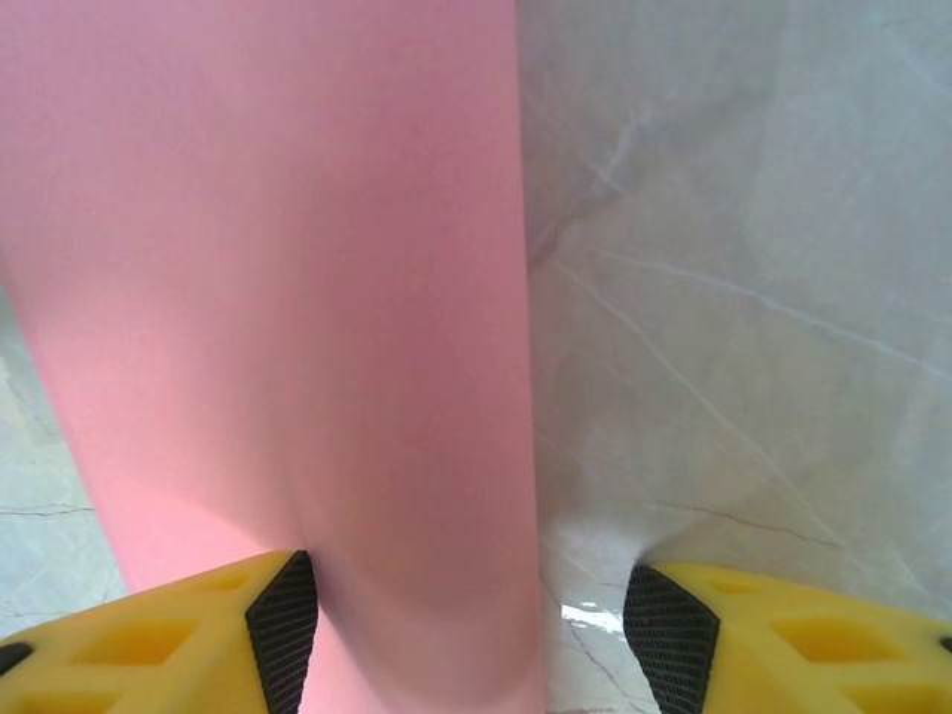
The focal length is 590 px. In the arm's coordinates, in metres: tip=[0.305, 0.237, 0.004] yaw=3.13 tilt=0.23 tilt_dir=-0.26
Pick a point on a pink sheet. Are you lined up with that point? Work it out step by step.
Pink sheet: at (262, 197)
Spot straight below the gripper: (478, 579)
Offset right in the picture ~ -0.025 m
Offset up in the picture ~ 0.060 m
Picture right, in the arm's axes = (cos(yaw), sin(yaw)) = (cos(3.13), sin(3.13)) = (-1.000, 0.012)
Picture up, in the arm's axes = (-sin(yaw), cos(yaw)) = (-0.012, -1.000)
Move = offset right * picture right + offset up * picture up = -0.025 * (-1.000, 0.012) + 0.060 * (-0.012, -1.000) = (0.024, -0.060) m
New position = tip + move = (0.305, 0.237) + (0.024, -0.060) = (0.329, 0.177) m
Length of the move = sqrt(0.024**2 + (-0.060)**2) = 0.065 m
Lined up (within 0.02 m)? 0.065 >= 0.02, so no
